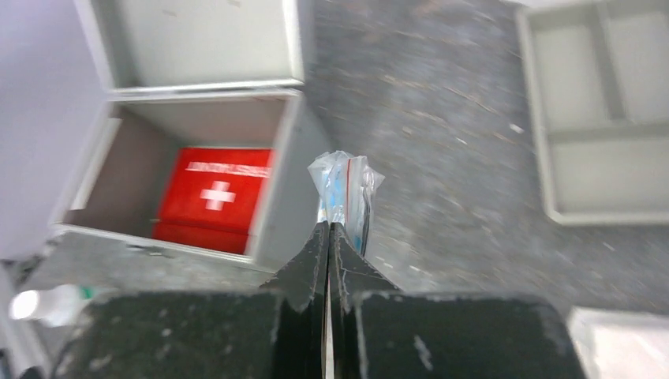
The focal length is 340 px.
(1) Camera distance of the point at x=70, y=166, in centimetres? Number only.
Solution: 56.1
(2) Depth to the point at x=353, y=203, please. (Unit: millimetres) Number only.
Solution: 154
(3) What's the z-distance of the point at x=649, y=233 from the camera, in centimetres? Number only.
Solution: 28.4
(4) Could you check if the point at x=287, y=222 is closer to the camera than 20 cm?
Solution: no
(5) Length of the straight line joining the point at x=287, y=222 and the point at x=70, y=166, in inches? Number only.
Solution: 18.7
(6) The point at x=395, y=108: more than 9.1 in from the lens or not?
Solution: yes
